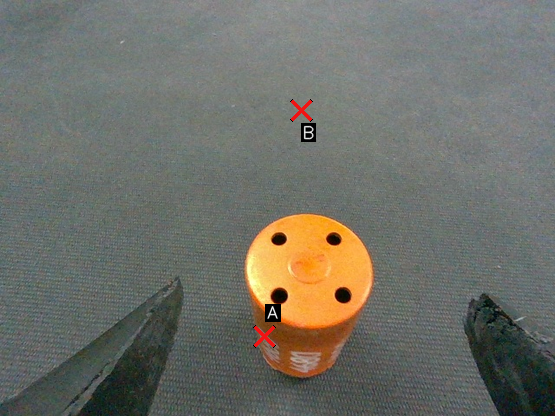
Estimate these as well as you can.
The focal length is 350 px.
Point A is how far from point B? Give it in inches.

9.1

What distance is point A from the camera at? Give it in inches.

5.3

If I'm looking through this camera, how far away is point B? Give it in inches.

12.4

